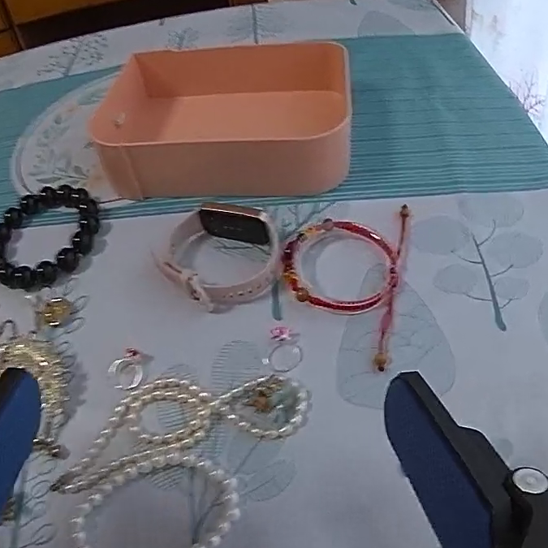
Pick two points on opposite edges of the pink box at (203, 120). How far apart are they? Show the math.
Real size ≈ 19.0 cm
Opposite edges: (89, 124), (350, 117)
Apparent size = √((350 − 89)² + (124 − 117)²) = 261 px
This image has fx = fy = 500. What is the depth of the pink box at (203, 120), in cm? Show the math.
Distance from the camera = focal length × real size / apparent size = 500 × 19.0 / 261 = 36.4 cm
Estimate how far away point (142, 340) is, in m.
0.265
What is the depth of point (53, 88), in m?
0.489
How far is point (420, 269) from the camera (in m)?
0.259
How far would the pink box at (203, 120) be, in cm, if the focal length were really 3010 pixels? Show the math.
Distance from the camera = focal length × real size / apparent size = 3010 × 19.0 / 261 = 219.1 cm
